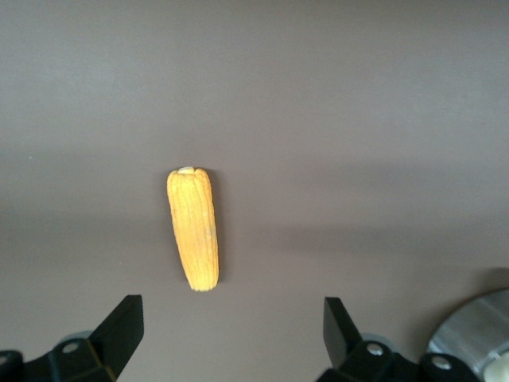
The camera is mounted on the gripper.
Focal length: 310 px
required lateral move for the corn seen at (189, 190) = left
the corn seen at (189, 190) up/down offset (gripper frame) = 1.6 inches up
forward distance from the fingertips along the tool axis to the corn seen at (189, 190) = 7.4 inches
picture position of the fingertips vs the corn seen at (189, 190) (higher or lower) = lower
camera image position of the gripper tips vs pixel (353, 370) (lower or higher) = higher
